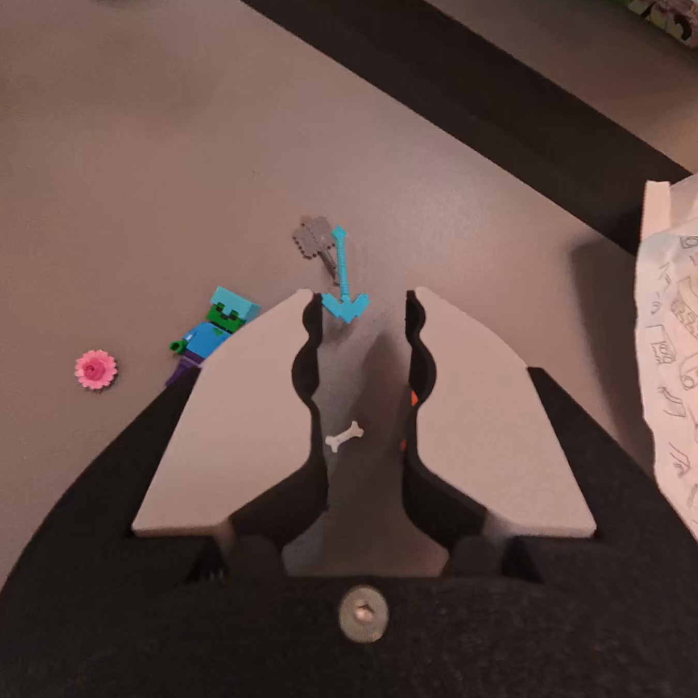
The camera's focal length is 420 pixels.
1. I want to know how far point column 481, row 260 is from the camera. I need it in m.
From the viewpoint of this photo, point column 481, row 260 is 0.174 meters away.
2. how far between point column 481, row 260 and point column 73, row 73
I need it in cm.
The estimated distance from point column 73, row 73 to point column 481, row 260 is 19.3 centimeters.
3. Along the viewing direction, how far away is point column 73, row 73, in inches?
Point column 73, row 73 lies at roughly 6.9 inches from the camera.
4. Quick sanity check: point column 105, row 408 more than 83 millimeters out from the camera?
yes
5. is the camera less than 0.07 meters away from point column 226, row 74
no
